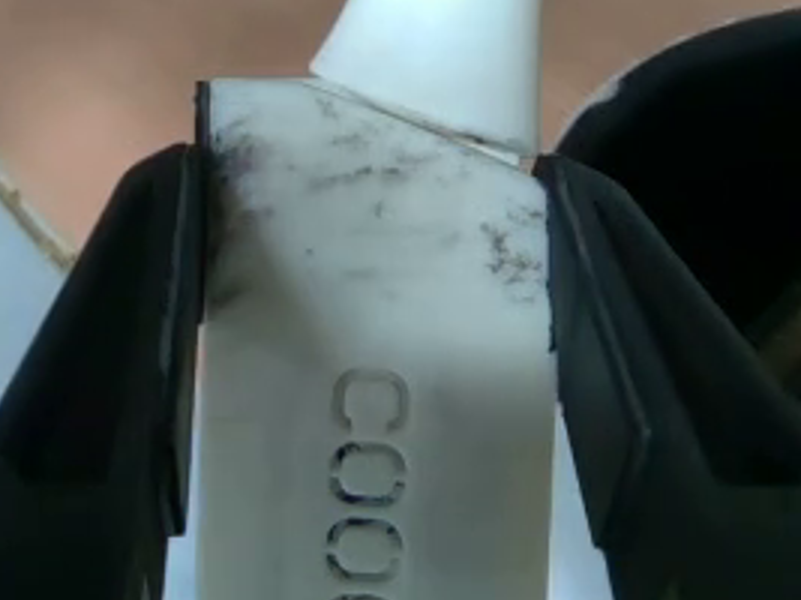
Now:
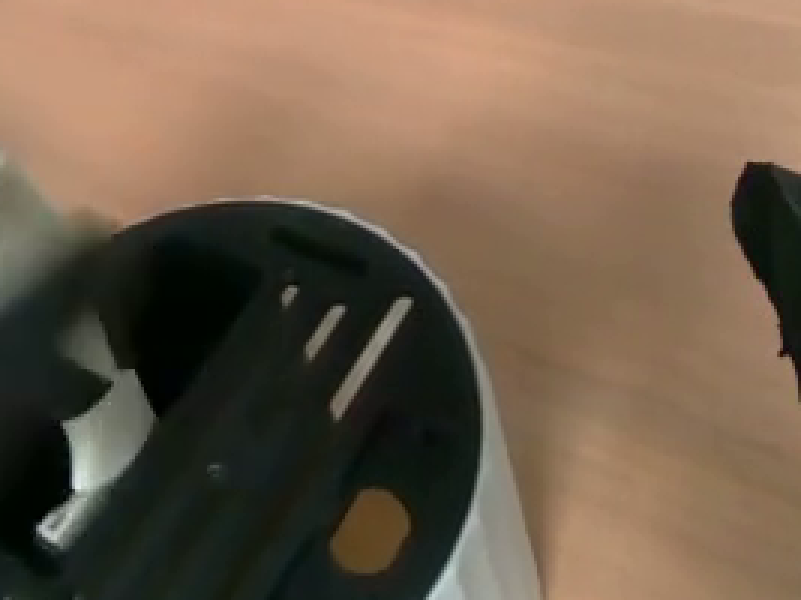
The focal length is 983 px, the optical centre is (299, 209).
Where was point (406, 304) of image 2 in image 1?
out of view
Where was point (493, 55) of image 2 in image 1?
out of view
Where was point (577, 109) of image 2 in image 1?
out of view
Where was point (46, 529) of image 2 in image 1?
hidden
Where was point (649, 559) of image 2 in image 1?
out of view
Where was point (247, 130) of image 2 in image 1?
out of view
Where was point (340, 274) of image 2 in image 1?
out of view
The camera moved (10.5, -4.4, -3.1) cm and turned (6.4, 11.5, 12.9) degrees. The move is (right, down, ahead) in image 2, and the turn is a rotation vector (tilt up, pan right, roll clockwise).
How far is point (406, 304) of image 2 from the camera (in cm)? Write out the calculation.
In image 1: out of view, so can't triangulate
Estimated depth: about 25.8 cm
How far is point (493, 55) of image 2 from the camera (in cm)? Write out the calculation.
In image 1: out of view, so can't triangulate
Estimated depth: about 61.0 cm
